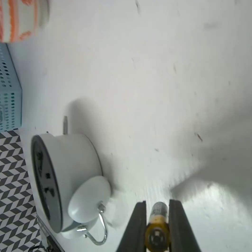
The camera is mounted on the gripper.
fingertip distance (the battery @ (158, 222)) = 2 cm
